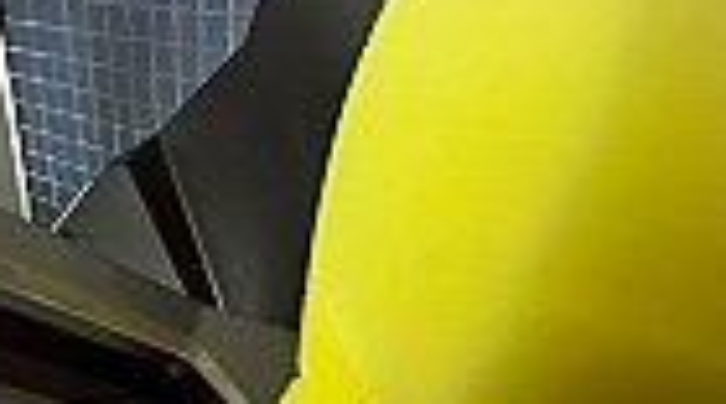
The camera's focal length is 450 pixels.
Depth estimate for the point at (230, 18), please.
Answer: Roughly 665 millimeters
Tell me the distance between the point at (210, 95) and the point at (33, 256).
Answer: Roughly 254 millimeters
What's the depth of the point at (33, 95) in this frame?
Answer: Roughly 925 millimeters
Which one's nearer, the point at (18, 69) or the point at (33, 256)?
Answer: The point at (33, 256)
